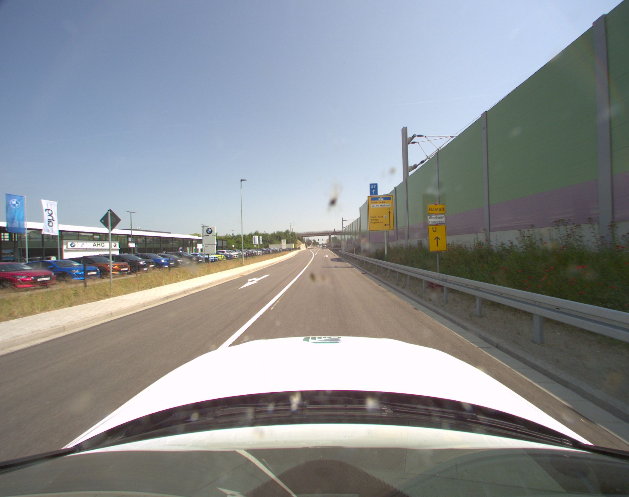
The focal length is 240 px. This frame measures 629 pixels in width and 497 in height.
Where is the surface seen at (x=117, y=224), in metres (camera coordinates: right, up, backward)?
(-7.35, 0.82, -8.57)

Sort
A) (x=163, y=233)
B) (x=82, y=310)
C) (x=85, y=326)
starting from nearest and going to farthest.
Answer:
(x=85, y=326), (x=82, y=310), (x=163, y=233)

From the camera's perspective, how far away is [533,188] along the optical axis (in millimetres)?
7080

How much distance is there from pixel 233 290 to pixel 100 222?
17.3 ft

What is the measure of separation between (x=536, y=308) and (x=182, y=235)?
79488 mm

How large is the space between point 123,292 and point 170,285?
2.07 meters

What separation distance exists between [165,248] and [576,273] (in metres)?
73.8

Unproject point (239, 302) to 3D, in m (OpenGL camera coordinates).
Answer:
(-2.43, -1.66, -7.21)

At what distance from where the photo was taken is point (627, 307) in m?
3.74

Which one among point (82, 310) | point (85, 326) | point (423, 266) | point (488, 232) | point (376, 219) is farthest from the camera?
point (376, 219)

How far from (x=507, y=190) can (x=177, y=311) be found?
11075mm

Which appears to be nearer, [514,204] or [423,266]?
[514,204]

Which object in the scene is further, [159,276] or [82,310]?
[159,276]

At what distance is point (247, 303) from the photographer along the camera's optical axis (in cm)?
689

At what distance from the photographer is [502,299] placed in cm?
412

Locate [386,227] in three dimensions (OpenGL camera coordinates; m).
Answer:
(5.00, 1.44, -17.42)

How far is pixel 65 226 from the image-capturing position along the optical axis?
125 ft

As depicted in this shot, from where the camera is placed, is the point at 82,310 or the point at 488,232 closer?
the point at 82,310

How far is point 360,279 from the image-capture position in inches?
453

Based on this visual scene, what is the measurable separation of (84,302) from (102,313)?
1.93 metres

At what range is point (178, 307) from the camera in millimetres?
6863

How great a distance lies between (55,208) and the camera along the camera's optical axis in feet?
85.5

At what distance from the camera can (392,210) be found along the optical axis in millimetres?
21296
